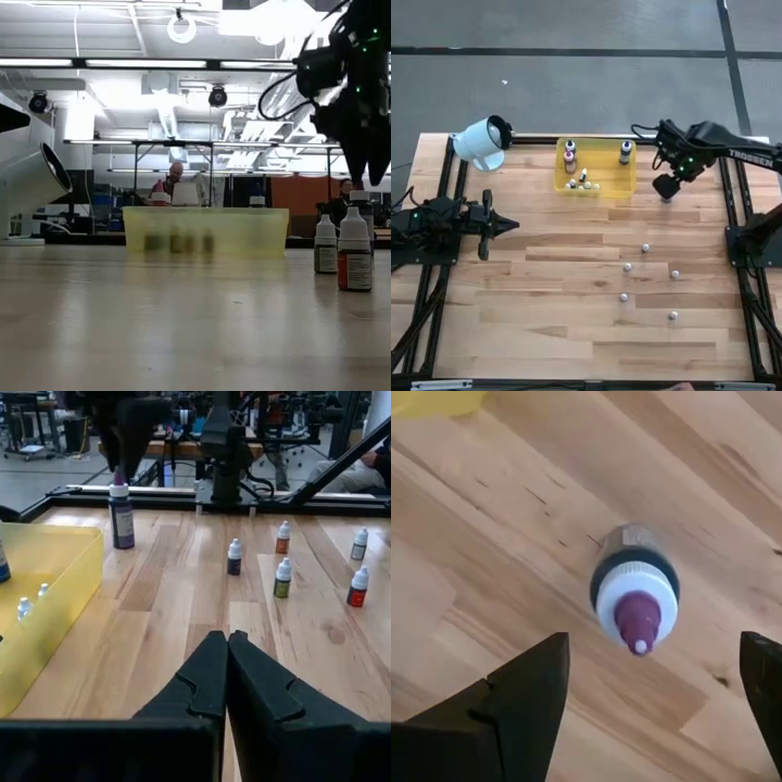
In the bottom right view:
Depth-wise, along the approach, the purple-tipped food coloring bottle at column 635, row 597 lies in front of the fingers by 1 centimeter.
